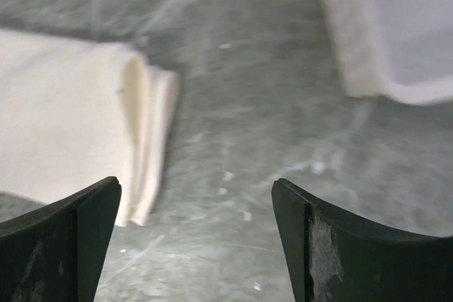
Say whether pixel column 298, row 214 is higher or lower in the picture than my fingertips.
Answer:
Lower
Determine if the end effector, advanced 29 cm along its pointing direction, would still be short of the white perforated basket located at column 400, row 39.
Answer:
No
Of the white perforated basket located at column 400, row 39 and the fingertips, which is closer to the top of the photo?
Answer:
The white perforated basket located at column 400, row 39
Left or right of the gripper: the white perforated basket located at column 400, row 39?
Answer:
Right
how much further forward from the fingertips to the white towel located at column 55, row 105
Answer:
11.7 cm
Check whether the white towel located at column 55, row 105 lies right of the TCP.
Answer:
No
